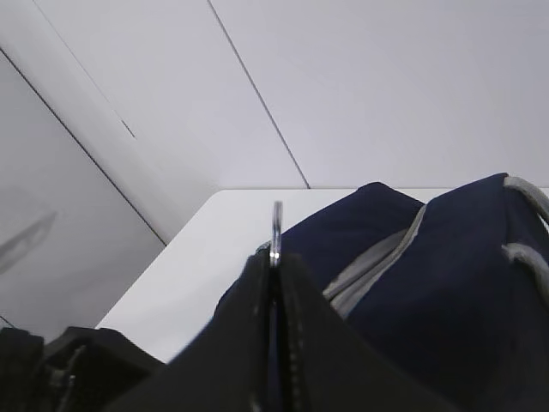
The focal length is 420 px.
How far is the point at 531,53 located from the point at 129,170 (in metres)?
0.97

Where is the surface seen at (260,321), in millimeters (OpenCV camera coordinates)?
(-3, 26, 82)

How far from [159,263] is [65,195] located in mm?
491

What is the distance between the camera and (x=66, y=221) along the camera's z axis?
3.744 feet

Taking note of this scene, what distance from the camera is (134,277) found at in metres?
1.31

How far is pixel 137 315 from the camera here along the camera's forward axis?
70.0cm

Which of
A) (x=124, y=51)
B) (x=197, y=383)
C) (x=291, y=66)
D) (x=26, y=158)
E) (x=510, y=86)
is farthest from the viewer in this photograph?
(x=26, y=158)

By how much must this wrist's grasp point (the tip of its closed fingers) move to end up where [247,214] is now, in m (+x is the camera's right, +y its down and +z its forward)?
(-0.054, 0.021, 0.679)

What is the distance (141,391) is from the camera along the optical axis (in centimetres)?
6.0

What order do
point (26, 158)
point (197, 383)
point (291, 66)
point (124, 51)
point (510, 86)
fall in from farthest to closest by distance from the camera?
point (26, 158) → point (124, 51) → point (291, 66) → point (510, 86) → point (197, 383)

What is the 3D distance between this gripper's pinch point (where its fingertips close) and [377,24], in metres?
0.43

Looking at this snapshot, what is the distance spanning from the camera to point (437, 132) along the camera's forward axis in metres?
0.54

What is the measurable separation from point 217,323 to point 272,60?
56.3cm

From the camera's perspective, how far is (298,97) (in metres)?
0.62

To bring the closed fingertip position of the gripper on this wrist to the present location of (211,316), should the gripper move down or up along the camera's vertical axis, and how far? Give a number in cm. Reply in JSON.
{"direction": "down", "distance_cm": 16.0}

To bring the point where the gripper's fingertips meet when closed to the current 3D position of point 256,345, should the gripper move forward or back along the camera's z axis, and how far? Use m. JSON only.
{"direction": "back", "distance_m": 0.047}

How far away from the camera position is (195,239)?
81.7 cm

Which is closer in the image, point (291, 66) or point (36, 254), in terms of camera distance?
point (291, 66)

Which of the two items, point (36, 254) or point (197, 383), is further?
point (36, 254)

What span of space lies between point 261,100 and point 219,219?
0.892 feet

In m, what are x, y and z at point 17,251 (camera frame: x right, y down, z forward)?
(-0.642, 0.154, 1.053)

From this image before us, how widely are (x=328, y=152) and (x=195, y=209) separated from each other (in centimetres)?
52.0

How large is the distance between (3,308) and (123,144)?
493 millimetres

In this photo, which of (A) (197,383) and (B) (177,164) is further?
(B) (177,164)

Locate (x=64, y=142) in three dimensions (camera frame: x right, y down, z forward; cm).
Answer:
(-56.4, -12.8, 113.1)

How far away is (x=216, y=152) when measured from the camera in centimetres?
84.7

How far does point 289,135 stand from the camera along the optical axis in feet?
2.27
